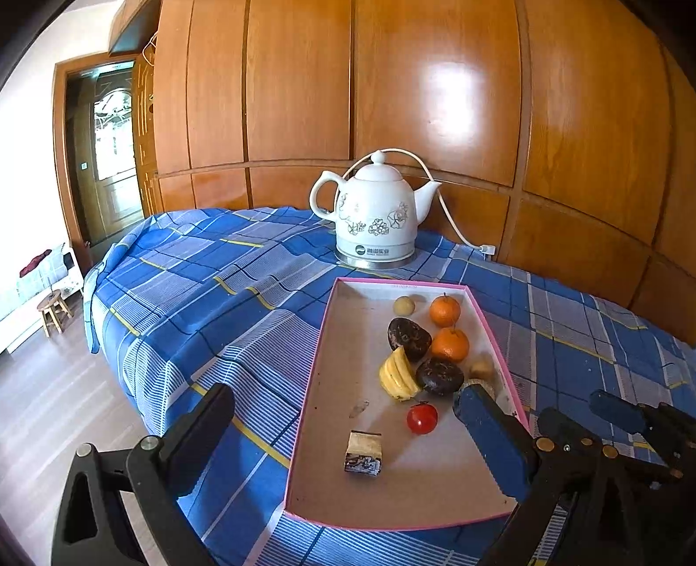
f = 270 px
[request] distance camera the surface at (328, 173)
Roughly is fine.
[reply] 0.46 m
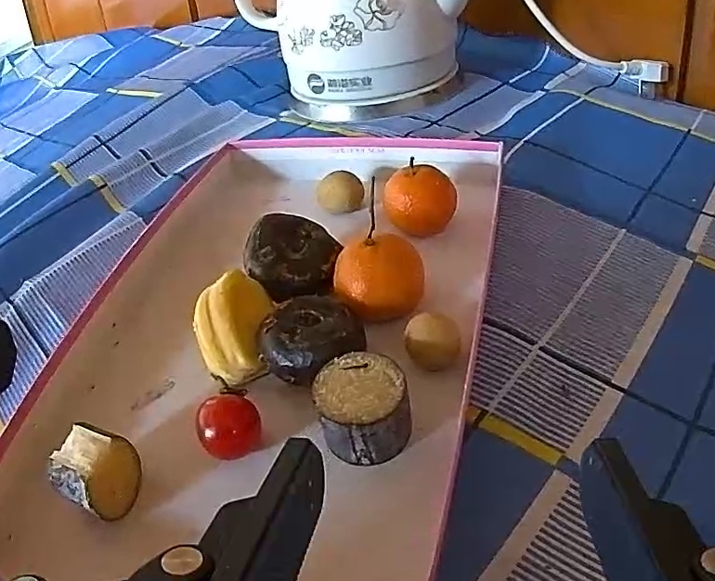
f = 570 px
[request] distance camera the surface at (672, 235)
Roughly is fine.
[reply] 0.29 m
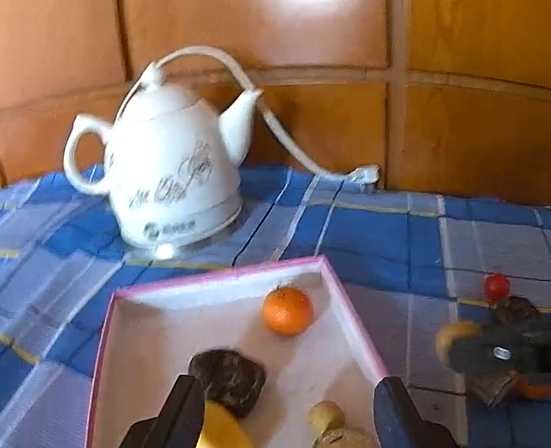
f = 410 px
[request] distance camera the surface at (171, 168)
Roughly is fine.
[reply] 0.40 m
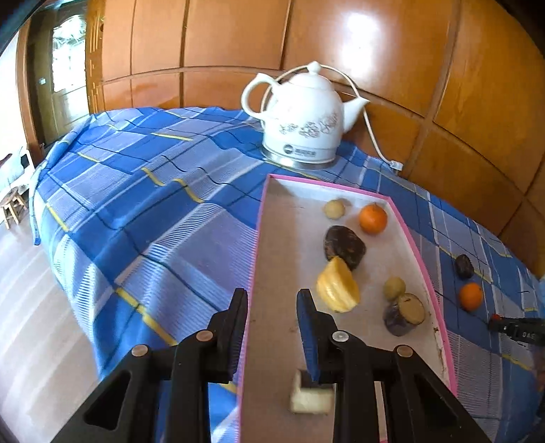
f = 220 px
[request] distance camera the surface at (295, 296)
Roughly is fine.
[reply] 0.19 m
